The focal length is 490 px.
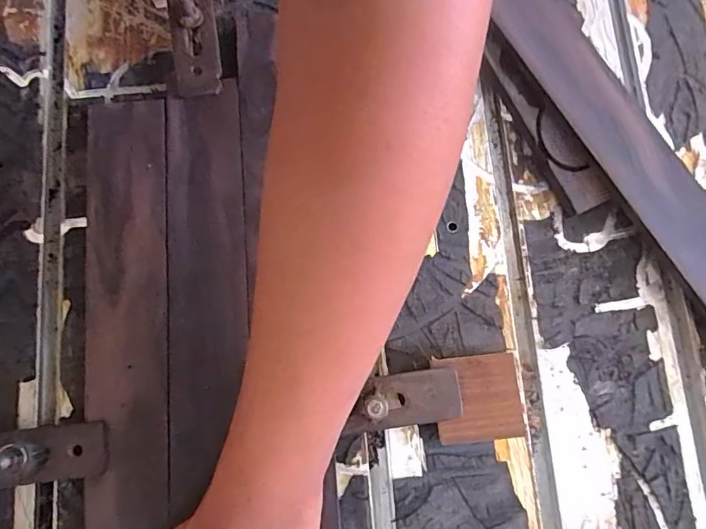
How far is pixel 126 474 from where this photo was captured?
28.0 cm

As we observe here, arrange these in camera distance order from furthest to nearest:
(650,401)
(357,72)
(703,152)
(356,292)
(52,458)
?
(703,152) → (650,401) → (52,458) → (356,292) → (357,72)

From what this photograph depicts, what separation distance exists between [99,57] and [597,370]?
39.3cm

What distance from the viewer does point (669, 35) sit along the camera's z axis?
355 millimetres

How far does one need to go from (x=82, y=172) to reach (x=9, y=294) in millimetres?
89

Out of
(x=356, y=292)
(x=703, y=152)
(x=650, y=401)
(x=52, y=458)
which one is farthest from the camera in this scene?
(x=703, y=152)

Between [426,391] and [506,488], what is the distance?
8.0 centimetres

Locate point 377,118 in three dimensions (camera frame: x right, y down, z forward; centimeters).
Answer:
(0.8, -4.7, 15.9)

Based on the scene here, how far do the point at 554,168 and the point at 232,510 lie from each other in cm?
27.4

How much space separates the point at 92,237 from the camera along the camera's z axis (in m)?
0.31

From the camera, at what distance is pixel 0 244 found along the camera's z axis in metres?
0.32

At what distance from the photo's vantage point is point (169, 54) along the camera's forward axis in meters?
0.34

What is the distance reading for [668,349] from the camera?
31.3cm

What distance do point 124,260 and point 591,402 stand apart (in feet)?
0.99

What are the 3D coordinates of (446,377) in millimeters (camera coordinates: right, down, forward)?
(54, 66, 286)

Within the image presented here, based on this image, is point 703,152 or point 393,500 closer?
point 393,500

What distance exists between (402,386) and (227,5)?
291 millimetres

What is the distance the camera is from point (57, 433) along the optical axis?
0.28 meters

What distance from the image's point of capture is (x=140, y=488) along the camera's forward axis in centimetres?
28.0

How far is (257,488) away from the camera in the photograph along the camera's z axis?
0.23 meters

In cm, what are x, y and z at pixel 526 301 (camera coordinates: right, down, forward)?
(11.3, 2.4, 32.1)

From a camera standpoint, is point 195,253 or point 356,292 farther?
point 195,253
